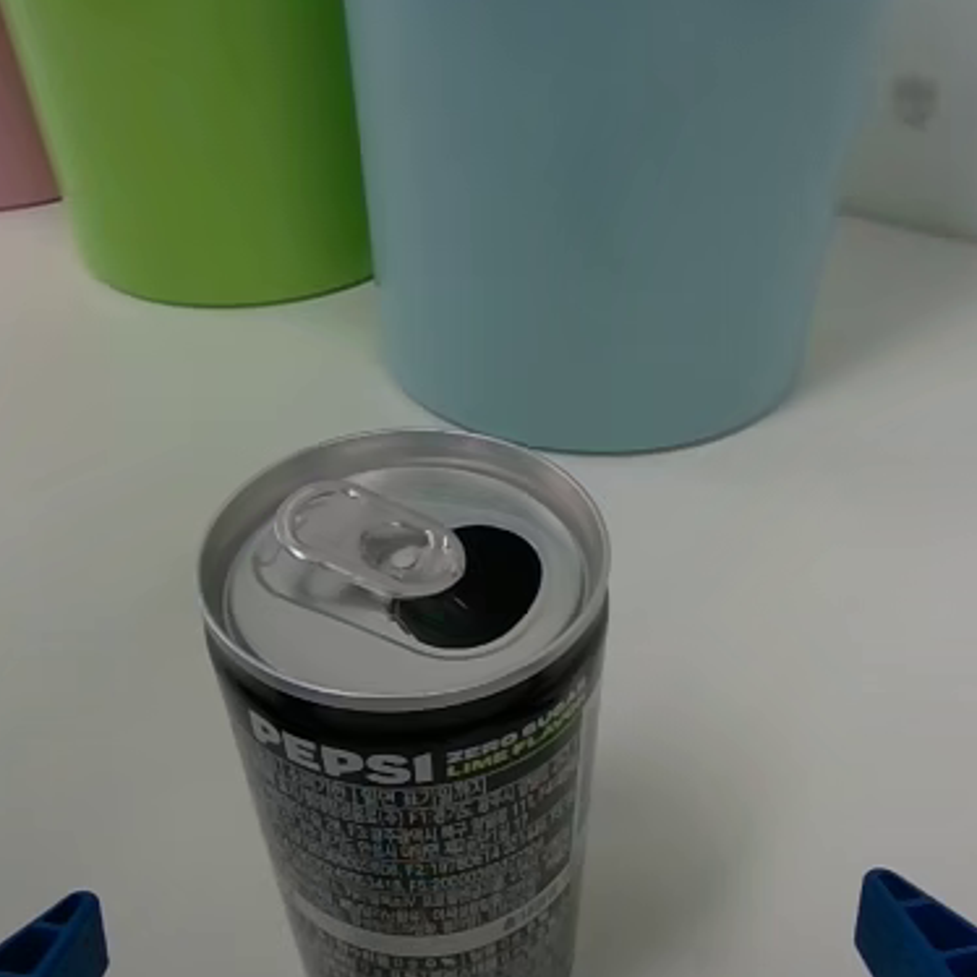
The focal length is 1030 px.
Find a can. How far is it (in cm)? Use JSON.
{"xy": [414, 751], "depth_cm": 11.8}
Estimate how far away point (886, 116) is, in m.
0.414
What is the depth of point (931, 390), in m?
0.342
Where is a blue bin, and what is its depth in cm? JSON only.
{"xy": [604, 79], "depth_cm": 24.4}
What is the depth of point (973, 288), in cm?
39.4
